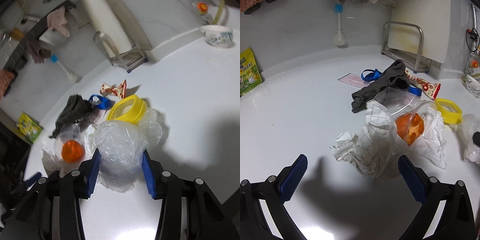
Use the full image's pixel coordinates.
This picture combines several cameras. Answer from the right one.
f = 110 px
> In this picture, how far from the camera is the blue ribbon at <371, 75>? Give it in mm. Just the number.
237
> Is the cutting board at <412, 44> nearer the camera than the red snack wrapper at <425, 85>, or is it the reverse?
red snack wrapper
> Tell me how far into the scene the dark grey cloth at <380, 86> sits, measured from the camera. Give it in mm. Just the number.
142
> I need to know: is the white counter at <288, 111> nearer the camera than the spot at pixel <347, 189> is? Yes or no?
No.
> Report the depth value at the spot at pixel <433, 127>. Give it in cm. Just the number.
14.1
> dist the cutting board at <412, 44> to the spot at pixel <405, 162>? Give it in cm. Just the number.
37.5
